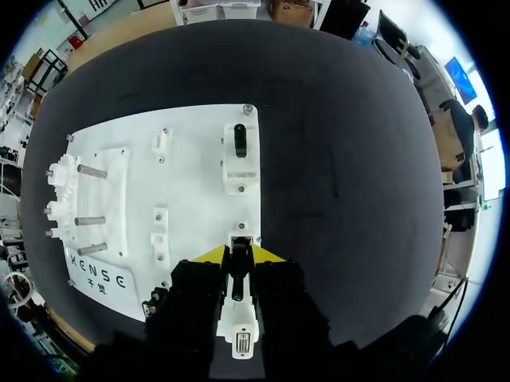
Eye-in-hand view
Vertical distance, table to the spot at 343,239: 0.000 metres
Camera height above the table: 0.158 metres
